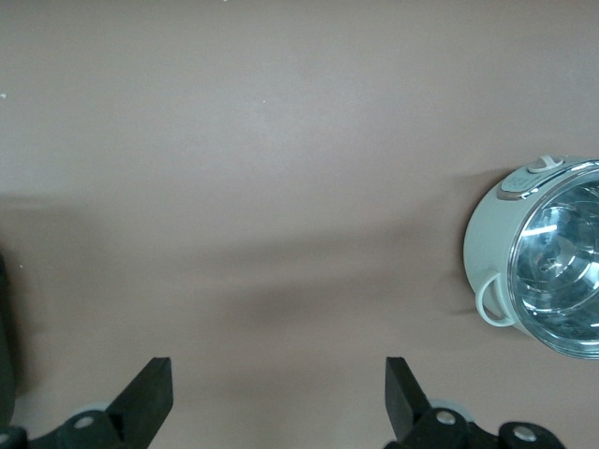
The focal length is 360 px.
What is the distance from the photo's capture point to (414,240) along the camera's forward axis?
55.3 cm

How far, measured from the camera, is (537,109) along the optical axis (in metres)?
0.529

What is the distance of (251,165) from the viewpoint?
52.8 centimetres

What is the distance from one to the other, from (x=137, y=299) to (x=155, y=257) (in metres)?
0.074

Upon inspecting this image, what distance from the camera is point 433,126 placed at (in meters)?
0.528

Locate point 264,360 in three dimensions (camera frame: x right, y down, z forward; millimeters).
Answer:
(-60, 210, 575)

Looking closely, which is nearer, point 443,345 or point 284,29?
point 284,29

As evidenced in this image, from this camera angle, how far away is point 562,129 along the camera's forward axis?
534 millimetres

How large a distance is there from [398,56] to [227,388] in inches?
22.33

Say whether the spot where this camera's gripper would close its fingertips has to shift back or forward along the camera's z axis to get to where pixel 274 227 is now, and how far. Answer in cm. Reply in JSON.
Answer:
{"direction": "forward", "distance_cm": 37.8}

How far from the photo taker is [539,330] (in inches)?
17.89

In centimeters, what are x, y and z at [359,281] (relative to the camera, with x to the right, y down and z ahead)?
(8.8, 8.1, 56.0)

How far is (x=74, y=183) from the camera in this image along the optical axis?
0.524 meters

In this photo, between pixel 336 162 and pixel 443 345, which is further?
pixel 443 345

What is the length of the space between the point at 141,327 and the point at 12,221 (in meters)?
0.244

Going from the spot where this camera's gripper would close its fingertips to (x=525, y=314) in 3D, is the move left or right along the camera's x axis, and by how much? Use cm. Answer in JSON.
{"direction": "right", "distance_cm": 28.6}

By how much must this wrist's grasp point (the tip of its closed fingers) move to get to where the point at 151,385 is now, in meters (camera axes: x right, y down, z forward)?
(-0.044, -0.006, -0.035)

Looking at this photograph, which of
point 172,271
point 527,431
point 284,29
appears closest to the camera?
point 527,431

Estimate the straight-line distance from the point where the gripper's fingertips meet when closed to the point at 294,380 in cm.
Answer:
45.5

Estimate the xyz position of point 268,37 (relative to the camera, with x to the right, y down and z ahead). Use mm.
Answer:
(-48, -266, 502)

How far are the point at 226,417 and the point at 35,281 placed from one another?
0.366 m

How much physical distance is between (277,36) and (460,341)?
541 mm

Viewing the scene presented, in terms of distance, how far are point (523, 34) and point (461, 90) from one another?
0.376 feet

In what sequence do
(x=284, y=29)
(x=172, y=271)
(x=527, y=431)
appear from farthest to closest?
(x=172, y=271) → (x=284, y=29) → (x=527, y=431)

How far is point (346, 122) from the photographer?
1.716ft

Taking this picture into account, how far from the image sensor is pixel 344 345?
1.886 ft

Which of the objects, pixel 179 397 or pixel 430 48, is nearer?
pixel 430 48
